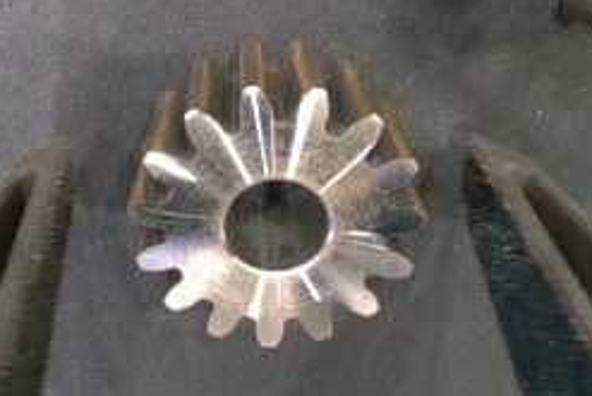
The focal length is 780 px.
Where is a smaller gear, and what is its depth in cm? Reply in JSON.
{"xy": [272, 210], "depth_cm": 11.4}
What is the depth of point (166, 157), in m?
0.107
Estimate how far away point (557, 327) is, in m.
0.088
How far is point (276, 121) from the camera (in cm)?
10.5
